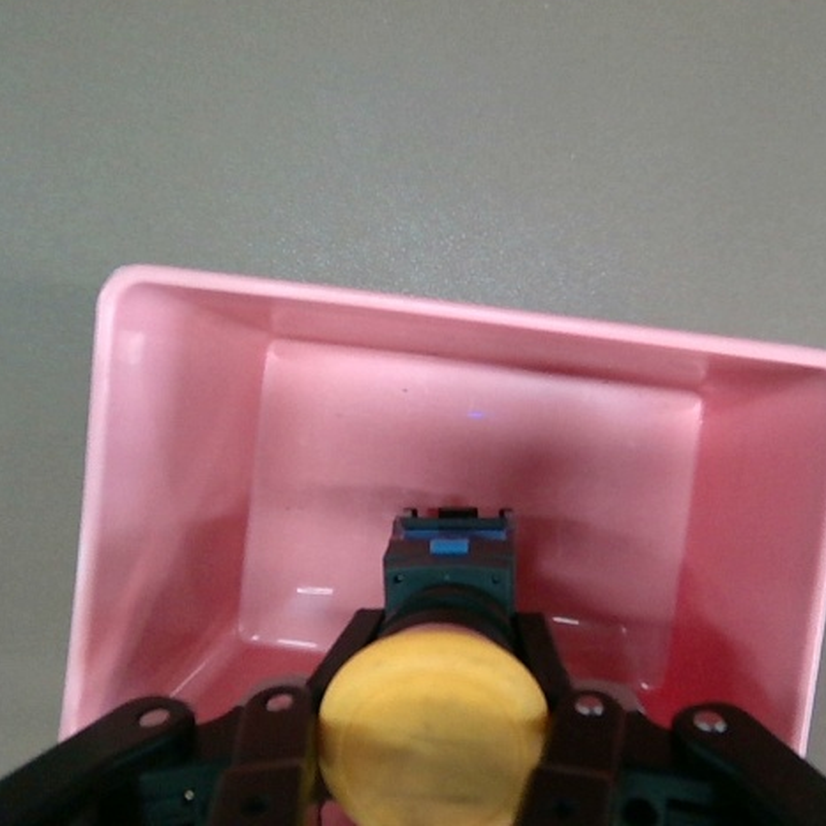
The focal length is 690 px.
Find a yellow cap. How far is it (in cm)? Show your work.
Location: (434, 715)
Endpoints: (321, 726), (545, 726)
Span in the image = 545 - 321 = 224 px
Physical span ≈ 3.6 cm
Distance from the camera = focal length × physical span / span in the image = 690 × 3.6 / 224 = 11.1 cm
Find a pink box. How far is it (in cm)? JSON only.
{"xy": [669, 467], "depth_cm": 19.7}
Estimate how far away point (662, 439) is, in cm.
19.6
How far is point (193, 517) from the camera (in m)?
0.163
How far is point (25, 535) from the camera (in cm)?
19.9
